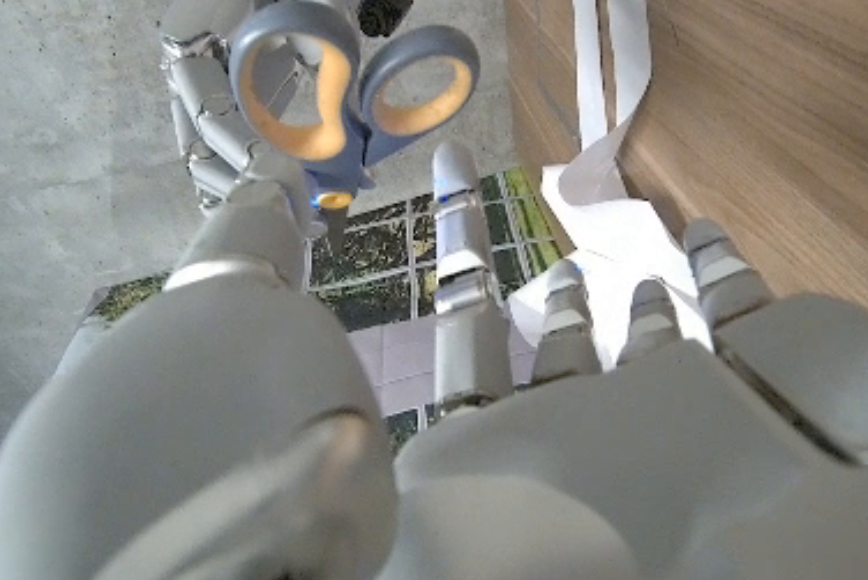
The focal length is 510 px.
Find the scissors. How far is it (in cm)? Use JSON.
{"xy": [368, 128], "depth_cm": 19.1}
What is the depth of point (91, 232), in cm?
103.1
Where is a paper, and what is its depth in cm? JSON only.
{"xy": [624, 255], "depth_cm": 51.7}
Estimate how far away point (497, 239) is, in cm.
95.1
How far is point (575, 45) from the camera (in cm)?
59.2
